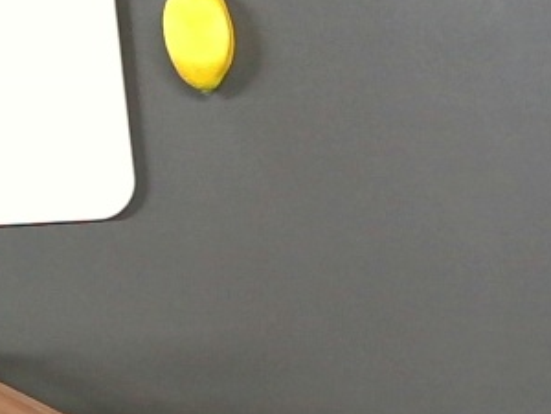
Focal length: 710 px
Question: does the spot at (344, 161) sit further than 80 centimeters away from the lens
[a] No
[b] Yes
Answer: a

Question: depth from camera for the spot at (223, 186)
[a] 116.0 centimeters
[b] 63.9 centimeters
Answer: b

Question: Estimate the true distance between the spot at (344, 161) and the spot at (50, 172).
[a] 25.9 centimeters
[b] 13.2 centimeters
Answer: a

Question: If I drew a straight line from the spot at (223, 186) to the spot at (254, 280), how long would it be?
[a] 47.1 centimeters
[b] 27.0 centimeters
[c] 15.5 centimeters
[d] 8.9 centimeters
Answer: d

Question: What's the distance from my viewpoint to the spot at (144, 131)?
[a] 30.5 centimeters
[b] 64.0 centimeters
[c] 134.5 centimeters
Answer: b

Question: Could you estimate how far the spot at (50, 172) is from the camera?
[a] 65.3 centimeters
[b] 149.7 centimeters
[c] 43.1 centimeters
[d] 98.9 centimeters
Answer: a

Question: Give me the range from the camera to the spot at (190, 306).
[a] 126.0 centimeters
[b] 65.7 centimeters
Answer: b

